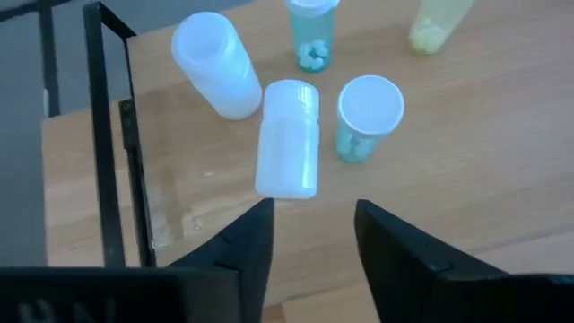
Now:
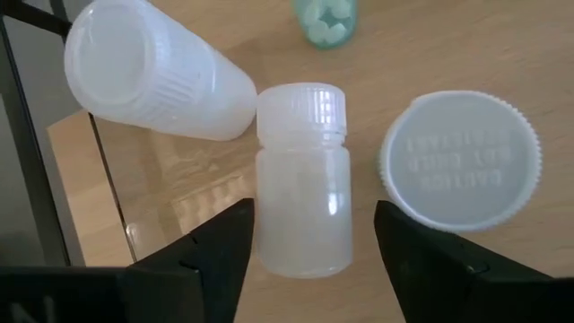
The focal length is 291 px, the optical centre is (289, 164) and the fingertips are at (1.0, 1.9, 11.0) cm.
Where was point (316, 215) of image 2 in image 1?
[297, 154]
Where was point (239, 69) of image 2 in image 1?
[255, 74]
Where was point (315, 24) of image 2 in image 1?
[305, 56]
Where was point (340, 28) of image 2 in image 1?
[320, 60]
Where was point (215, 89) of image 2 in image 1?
[244, 78]
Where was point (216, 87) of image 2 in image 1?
[245, 77]
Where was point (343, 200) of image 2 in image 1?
[313, 152]
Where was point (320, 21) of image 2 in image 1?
[308, 55]
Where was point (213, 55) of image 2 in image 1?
[247, 59]
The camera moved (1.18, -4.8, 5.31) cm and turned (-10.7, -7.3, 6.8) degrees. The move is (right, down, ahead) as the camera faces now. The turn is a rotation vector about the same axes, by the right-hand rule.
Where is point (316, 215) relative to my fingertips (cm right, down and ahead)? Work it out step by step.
Match in image 1: (297, 154)
Lens distortion: small
Corrected for the turn = (297, 154) rotated by (10.7, 7.3, -6.8) degrees = (331, 95)
Disparity in y = 95 − 215 = -120 px
Pixels from centre = 95 − 164 = -69 px
Depth = (focal length × move down − pixels from centre × move ahead) / disparity = (291 × (-4.8) − (-69) × 5.31) / (-120) = (-1396.8 − (-366.39)) / (-120) = -1030.41 / (-120) = 8.6 cm
Right of the camera = (x − centre x) × depth / focal length = (316 − 289) × 8.6 / 291 = 0.8 cm
Down from the camera = (y − centre y) × depth / focal length = (215 − 164) × 8.6 / 291 = 1.5 cm
Offset = (right, down, depth) − fingertips = (0.8, 1.5, 8.6) − (1.0, 1.9, 11.0) = (-0.2, -0.4, -2.4) cm
Between the fingers? maybe
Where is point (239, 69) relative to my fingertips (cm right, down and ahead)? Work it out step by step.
Match in image 1: (255, 74)
Lens distortion: small
Corrected for the turn = (255, 74) rotated by (10.7, 7.3, -6.8) degrees = (277, 14)
Disparity in y = 14 − 69 = -55 px
Pixels from centre = 14 − 164 = -150 px
Depth = (focal length × move down − pixels from centre × move ahead) / disparity = (291 × (-4.8) − (-150) × 5.31) / (-55) = (-1396.8 − (-796.5)) / (-55) = -600.3 / (-55) = 10.9 cm
Right of the camera = (x − centre x) × depth / focal length = (239 − 289) × 10.9 / 291 = -1.9 cm
Down from the camera = (y − centre y) × depth / focal length = (69 − 164) × 10.9 / 291 = -3.6 cm
Offset = (right, down, depth) − fingertips = (-1.9, -3.6, 10.9) − (1.0, 1.9, 11.0) = (-2.9, -5.5, -0.1) cm
Between the fingers? no
